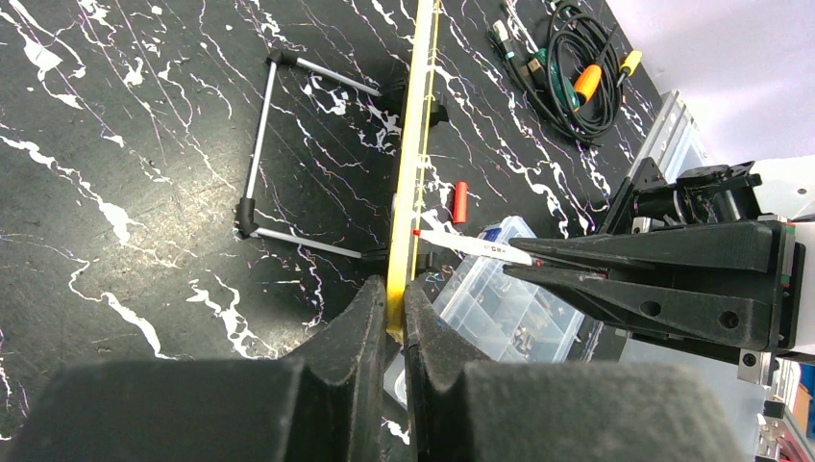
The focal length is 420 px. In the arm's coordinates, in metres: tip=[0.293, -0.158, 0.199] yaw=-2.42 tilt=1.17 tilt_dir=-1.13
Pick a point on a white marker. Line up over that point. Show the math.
White marker: pixel (502, 254)
Going straight down, the gripper lands at: (260, 305)
Offset right in the image ≈ 0.102 m
Offset up in the image ≈ 0.026 m
Image right, in the arm's axes = (cos(yaw), sin(yaw)) = (cos(-2.42), sin(-2.42)) = (-0.751, -0.661)
Image up, in the arm's axes = (-sin(yaw), cos(yaw)) = (0.661, -0.751)
Move = offset right × image right + offset up × image up = 0.102 × (-0.751, -0.661) + 0.026 × (0.661, -0.751) = (-0.059, -0.087) m
Goal = tip + move = (0.293, -0.158) + (-0.059, -0.087) = (0.234, -0.245) m
Distance to move = √((-0.059)² + (-0.087)²) = 0.105 m
Lined up before the move (within 0.02 m)? 0.105 ≥ 0.02, so no
